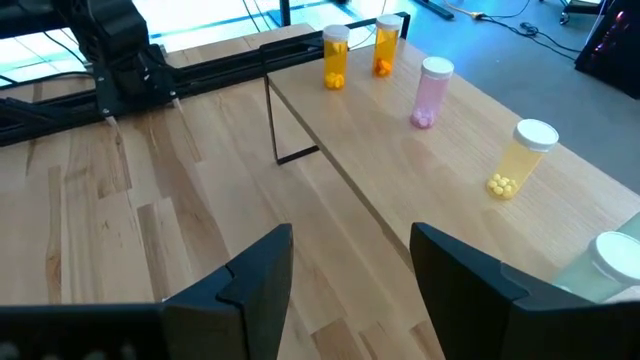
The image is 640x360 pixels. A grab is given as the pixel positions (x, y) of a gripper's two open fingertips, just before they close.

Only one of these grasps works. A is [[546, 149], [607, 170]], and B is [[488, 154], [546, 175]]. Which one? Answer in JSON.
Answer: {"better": "B", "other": "misses"}

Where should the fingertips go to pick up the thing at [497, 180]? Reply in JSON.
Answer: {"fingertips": [[485, 147], [551, 179]]}

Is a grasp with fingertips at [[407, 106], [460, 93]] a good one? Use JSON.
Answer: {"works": true}

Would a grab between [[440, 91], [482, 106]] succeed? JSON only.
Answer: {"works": false, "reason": "finger_hits_object"}

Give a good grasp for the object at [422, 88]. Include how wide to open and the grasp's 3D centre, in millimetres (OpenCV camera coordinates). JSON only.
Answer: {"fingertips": [[403, 89], [456, 101]], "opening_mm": 48, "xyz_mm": [93, -77, 294]}

